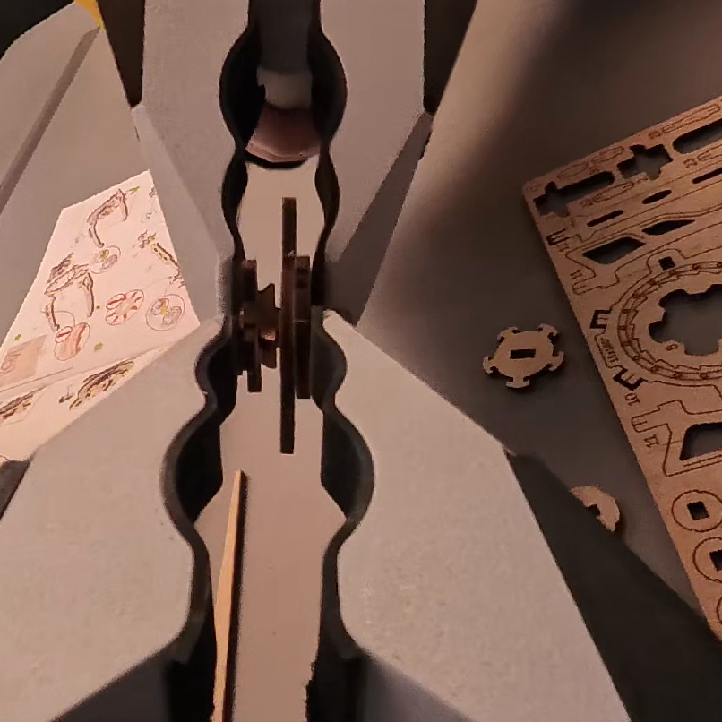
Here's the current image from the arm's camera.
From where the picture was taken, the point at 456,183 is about 28.6 centimeters away.
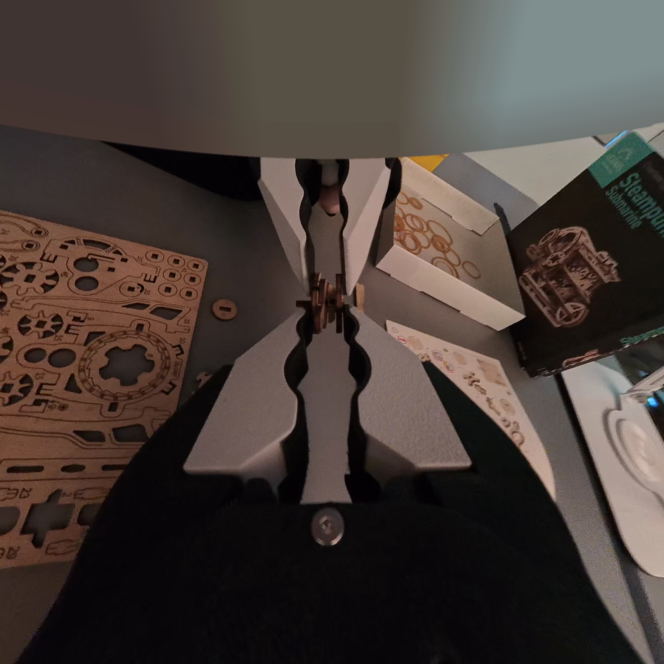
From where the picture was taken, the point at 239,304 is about 19.7 centimeters away.
